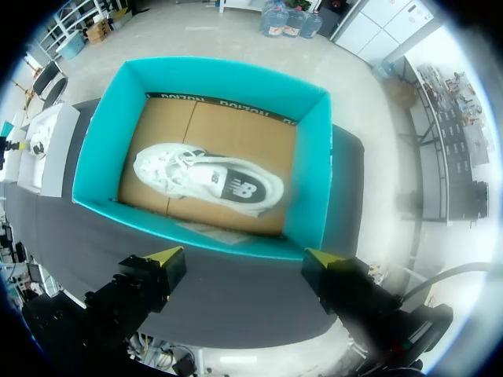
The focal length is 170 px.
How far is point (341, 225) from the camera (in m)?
0.387
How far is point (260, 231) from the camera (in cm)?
34.8
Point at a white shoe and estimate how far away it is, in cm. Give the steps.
Pixel: (178, 170)
Edge pixels: (203, 199), (213, 155)
Apparent size = √((213 - 203)² + (199 - 155)²) = 45 px
Physical size ≈ 7.3 cm
Distance = focal length × physical size / apparent size = 170 × 7.3 / 45 = 27.6 cm
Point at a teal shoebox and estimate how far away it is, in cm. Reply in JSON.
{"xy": [269, 90], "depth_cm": 27.4}
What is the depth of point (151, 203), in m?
0.320
